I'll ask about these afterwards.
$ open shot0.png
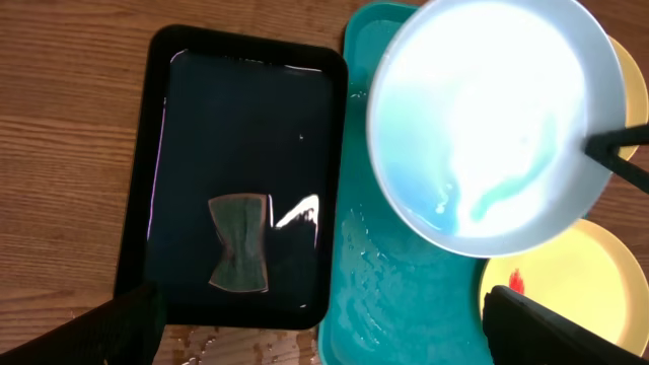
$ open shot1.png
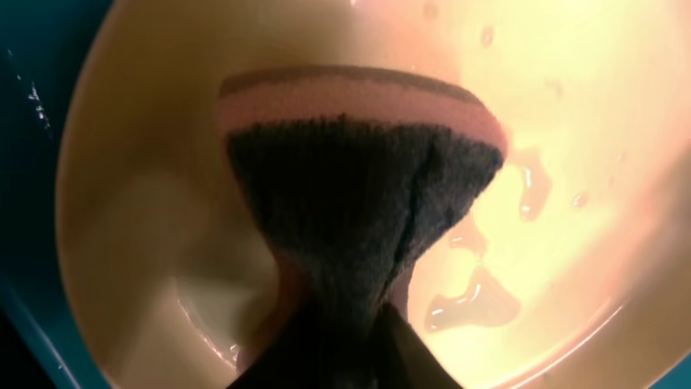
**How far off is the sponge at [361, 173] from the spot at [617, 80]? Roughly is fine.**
78 mm

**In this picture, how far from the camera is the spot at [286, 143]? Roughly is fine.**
68 mm

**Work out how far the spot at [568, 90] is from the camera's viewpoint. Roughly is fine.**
91 mm

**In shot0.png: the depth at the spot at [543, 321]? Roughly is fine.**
72 mm

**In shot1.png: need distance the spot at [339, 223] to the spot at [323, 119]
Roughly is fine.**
21 mm

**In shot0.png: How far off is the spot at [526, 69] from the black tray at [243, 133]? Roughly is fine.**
253 mm

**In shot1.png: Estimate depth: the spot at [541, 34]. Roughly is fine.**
83 mm

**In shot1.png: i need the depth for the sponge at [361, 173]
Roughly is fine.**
67 mm

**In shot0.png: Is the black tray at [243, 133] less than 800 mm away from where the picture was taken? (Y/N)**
Y

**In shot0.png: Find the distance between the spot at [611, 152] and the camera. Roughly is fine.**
228 mm

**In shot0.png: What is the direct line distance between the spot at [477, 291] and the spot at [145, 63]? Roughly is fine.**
428 mm

